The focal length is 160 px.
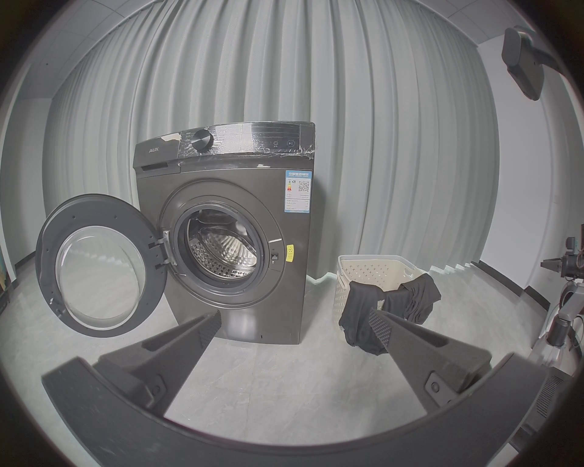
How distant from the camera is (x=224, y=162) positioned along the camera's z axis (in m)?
0.380

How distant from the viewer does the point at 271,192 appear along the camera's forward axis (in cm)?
41.0

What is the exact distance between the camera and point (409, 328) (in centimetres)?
6.3

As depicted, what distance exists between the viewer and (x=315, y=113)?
0.818m

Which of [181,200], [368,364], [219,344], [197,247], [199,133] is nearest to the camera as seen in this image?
[199,133]

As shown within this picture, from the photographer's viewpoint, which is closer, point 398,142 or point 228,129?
point 228,129

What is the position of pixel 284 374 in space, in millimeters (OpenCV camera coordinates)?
(-28, 566, 501)

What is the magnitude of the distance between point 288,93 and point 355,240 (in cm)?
102.1

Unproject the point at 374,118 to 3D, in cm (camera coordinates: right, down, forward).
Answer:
(52.5, -72.8, 79.3)

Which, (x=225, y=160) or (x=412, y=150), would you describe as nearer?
(x=225, y=160)

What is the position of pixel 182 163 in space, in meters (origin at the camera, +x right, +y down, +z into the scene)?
(-0.315, -0.202, 0.376)

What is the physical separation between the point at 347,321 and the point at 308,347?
254mm

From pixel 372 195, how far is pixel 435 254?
2.799 feet

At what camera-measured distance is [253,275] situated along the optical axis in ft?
1.639

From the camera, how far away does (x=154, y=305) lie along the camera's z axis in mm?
431

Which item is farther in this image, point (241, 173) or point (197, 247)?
point (197, 247)

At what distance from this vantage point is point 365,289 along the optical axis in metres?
0.506

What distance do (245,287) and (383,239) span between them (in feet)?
3.229

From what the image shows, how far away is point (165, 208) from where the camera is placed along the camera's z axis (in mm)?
431

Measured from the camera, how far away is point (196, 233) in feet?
2.470

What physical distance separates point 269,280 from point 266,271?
0.034 metres

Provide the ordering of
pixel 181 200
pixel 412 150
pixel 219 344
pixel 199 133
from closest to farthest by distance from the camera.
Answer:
pixel 199 133 < pixel 181 200 < pixel 219 344 < pixel 412 150

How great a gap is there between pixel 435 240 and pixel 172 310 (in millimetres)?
1881
